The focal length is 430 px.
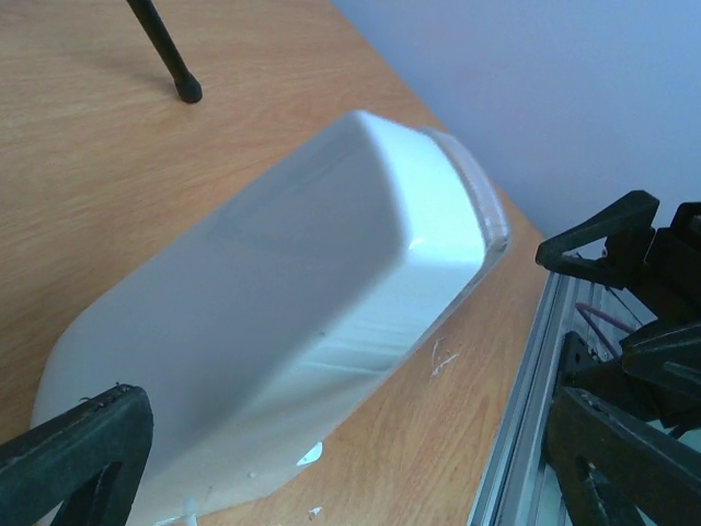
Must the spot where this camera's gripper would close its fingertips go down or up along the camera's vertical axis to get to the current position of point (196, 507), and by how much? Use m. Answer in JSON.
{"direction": "down", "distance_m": 0.075}

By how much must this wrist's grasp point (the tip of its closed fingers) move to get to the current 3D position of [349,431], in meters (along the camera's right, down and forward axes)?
(0.001, 0.078, 0.185)

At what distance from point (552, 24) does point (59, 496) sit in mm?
681

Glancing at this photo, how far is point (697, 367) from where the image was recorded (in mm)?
195

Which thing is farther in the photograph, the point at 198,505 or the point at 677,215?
the point at 677,215

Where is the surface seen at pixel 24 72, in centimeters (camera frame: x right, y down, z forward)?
(-21.2, -12.3, 27.9)

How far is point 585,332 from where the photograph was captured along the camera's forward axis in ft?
1.817

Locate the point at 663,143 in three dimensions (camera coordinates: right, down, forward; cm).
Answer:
(41.4, -15.3, 55.6)

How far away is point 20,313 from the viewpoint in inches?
8.17

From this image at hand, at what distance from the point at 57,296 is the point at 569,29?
63.8cm

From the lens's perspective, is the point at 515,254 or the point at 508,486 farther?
the point at 515,254

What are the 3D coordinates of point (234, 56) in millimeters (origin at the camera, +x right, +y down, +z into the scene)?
(-113, -205, 429)

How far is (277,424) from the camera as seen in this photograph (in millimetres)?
129

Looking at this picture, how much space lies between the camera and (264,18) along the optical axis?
0.508 m

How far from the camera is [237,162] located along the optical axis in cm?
35.1

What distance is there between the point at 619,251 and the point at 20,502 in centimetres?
31.4

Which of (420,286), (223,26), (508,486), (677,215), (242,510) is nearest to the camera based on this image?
(420,286)

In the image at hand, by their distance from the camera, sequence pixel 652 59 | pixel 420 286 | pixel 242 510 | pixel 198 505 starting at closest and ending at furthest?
pixel 420 286, pixel 198 505, pixel 242 510, pixel 652 59

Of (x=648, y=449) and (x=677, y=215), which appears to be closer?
(x=648, y=449)

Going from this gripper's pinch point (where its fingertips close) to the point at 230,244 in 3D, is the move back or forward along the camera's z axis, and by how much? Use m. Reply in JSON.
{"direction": "forward", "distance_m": 0.020}

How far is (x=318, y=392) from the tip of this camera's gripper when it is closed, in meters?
0.025

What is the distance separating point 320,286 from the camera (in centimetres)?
9.4

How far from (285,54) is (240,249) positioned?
44.8cm

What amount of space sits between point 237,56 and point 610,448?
45.9cm

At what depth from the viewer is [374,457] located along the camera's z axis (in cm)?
28.0

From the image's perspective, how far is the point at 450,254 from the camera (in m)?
0.086

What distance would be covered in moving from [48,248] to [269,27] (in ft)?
1.275
